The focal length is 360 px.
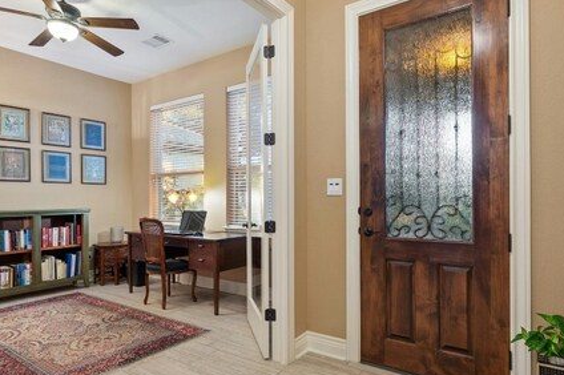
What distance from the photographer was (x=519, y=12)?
1.92 m

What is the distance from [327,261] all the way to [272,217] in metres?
0.51

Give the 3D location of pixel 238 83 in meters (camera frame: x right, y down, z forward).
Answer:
(-0.52, -1.27, 4.49)

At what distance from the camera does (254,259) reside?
10.2 ft

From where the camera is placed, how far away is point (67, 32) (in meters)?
3.11

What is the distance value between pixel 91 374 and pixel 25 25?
3.57 m

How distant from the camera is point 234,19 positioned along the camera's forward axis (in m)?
3.76

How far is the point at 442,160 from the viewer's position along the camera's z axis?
7.12 ft

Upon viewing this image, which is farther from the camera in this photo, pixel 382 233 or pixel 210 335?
pixel 210 335

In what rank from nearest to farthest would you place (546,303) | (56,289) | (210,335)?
(546,303), (210,335), (56,289)

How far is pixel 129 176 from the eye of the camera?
5736 mm

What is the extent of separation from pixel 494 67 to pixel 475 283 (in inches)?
48.3

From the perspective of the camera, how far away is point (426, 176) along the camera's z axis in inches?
87.4

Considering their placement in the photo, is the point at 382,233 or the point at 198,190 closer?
the point at 382,233

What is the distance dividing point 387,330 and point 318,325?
0.52 m

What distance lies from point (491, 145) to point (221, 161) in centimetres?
328

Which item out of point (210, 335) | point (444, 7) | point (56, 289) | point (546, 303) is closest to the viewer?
point (546, 303)

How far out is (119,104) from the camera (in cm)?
563

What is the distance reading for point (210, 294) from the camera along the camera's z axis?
445 centimetres

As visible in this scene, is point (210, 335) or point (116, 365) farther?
point (210, 335)

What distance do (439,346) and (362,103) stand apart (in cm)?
162

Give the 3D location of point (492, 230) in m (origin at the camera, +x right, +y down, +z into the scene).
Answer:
(1.18, 0.24, 1.98)

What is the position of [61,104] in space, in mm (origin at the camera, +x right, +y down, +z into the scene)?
(-2908, -1098, 4987)
